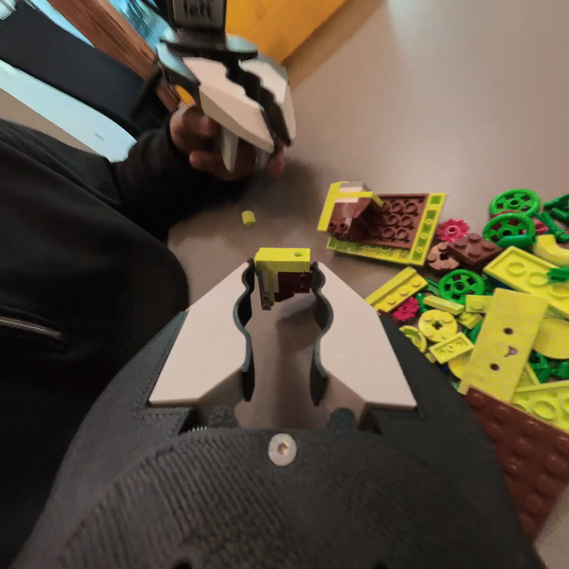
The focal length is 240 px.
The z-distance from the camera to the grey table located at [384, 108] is 20.0cm.
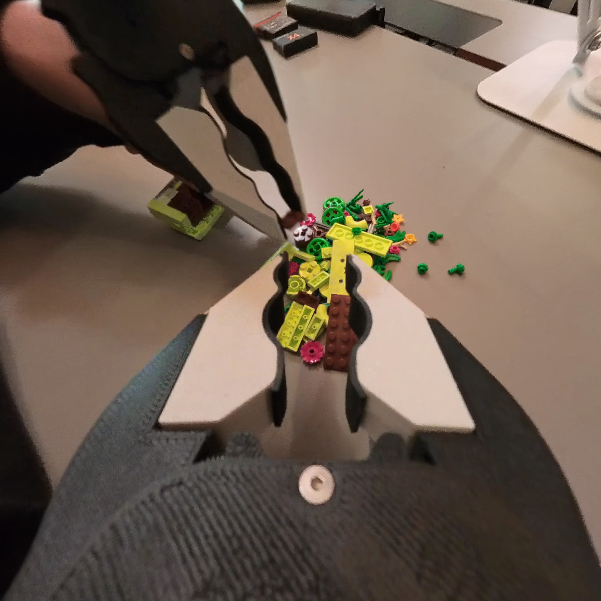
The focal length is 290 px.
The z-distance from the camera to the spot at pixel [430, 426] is 6.3cm.
